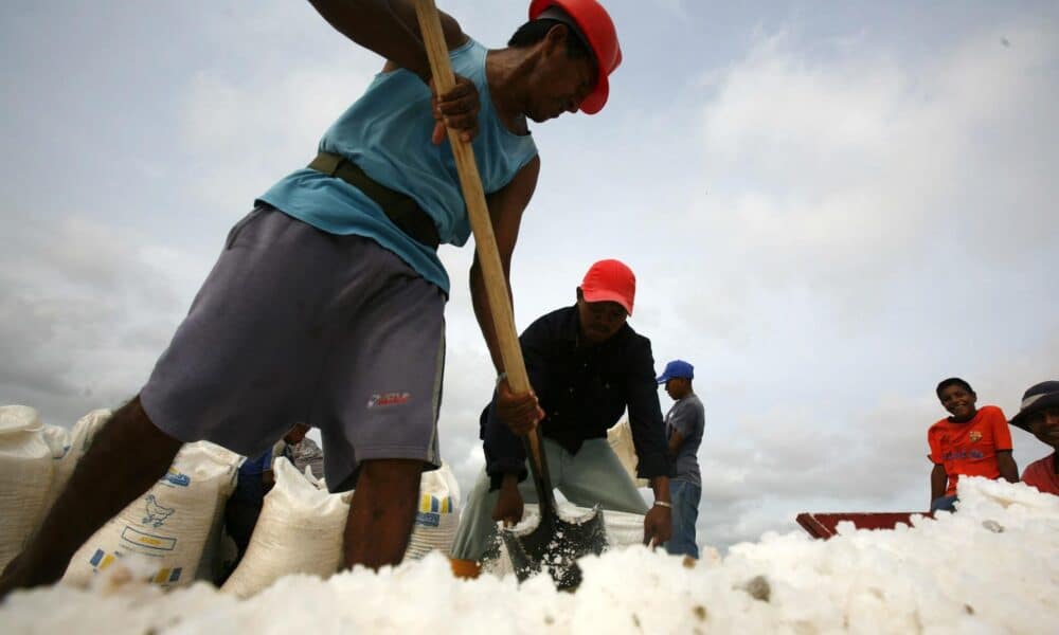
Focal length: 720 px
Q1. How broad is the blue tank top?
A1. approximately 0.48 m

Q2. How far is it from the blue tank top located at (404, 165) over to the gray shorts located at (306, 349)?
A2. approximately 0.44 m

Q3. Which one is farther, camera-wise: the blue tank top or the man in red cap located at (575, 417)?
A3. the man in red cap

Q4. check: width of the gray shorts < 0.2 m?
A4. no

